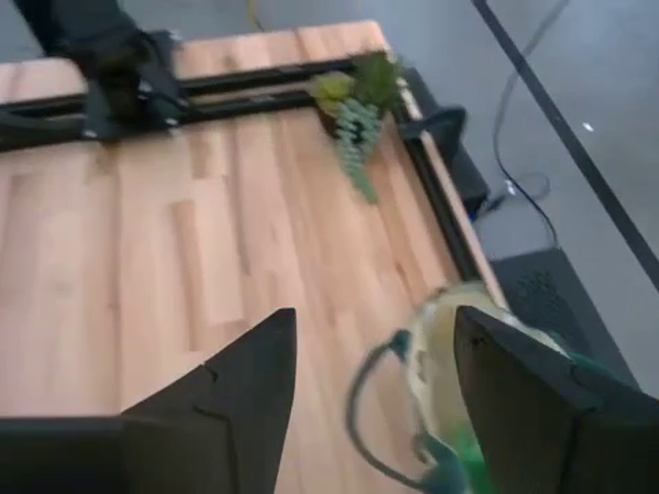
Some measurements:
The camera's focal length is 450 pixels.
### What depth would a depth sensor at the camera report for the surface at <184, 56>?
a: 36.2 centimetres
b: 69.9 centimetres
b

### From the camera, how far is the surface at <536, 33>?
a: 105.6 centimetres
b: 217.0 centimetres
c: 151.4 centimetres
b

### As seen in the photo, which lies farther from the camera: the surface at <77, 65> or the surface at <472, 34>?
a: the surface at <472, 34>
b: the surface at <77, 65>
a

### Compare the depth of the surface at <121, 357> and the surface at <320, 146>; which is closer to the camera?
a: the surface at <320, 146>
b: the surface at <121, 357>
b

